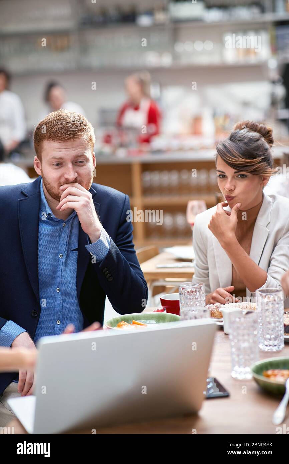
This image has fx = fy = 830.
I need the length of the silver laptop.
Approximately 0.36 m.
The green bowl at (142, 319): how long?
Approximately 0.16 m.
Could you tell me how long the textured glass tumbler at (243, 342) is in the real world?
Approximately 0.13 m.
